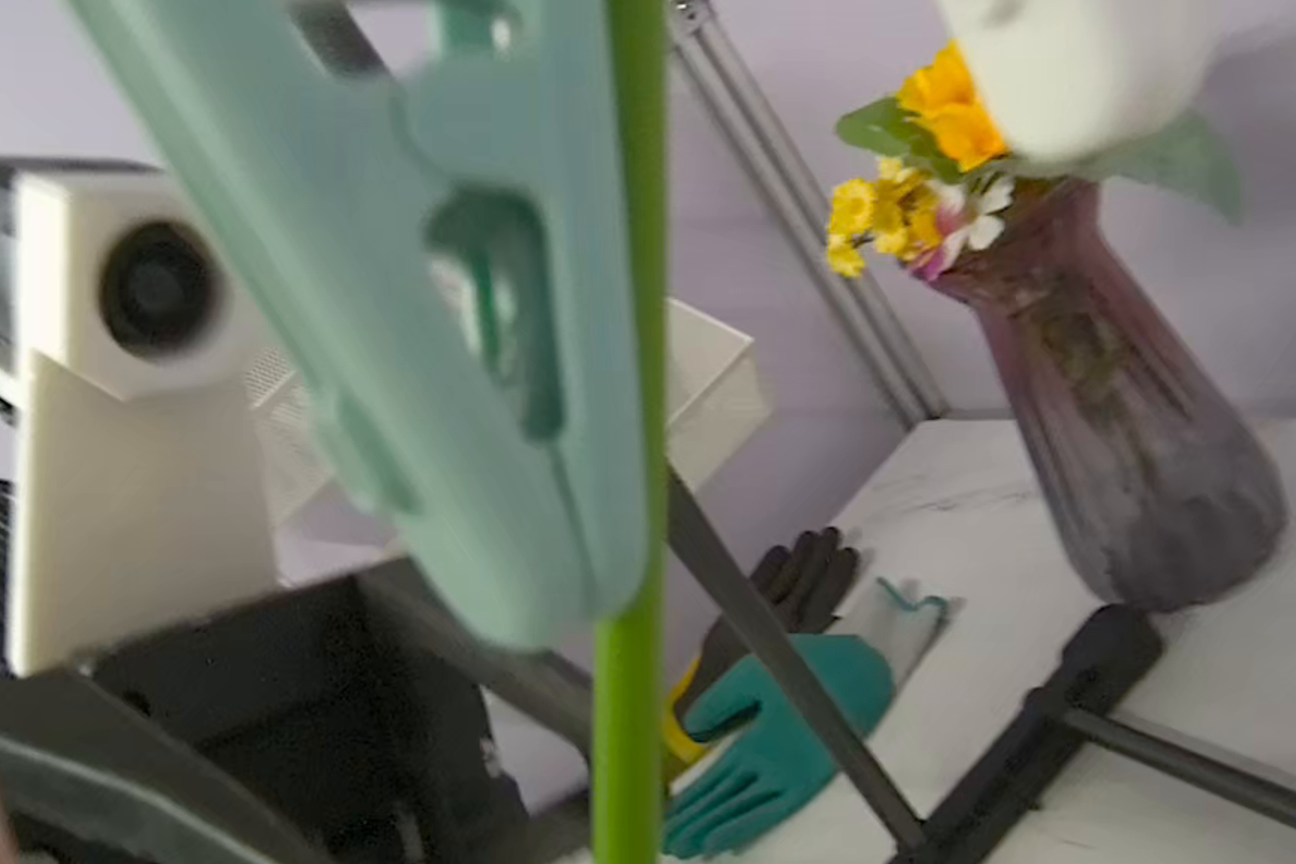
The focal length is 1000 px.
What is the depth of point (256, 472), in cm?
18.9
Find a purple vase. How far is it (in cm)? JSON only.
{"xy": [1156, 469], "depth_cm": 47.9}
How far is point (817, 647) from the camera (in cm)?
64.3
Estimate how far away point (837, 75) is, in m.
0.69
